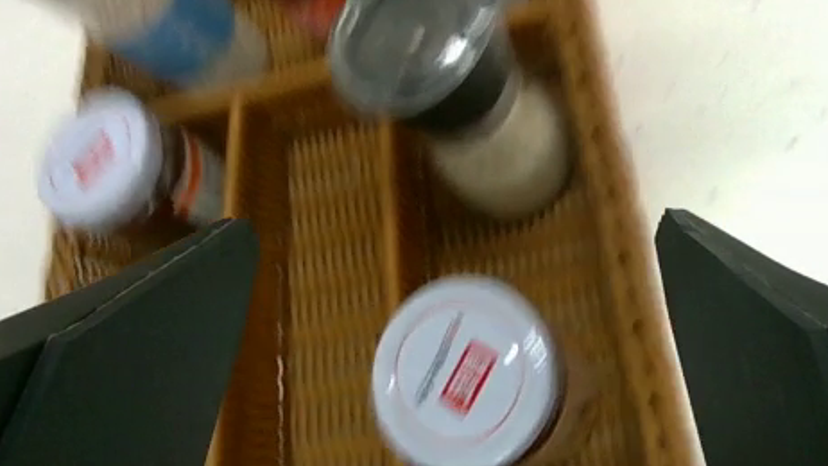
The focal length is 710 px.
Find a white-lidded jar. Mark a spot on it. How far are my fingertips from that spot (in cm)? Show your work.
Where the fingertips would meet: at (454, 230), depth: about 14.9 cm
White-lidded jar: at (477, 391), depth: about 22.2 cm
Forward = object depth - fingertip depth = 22.2 - 14.9 = 7.3 cm
Right of the fingertips: about 0.5 cm
Down from the fingertips: about 6.0 cm
Straight-line distance = sqrt(forward^2 + right^2 + down^2) = sqrt(7.3^2 + 0.5^2 + 6.0^2) = 9.5 cm
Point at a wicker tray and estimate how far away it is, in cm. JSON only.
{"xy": [345, 205], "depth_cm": 37.9}
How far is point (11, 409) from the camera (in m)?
0.072
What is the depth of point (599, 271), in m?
0.321
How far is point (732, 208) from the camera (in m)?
0.324
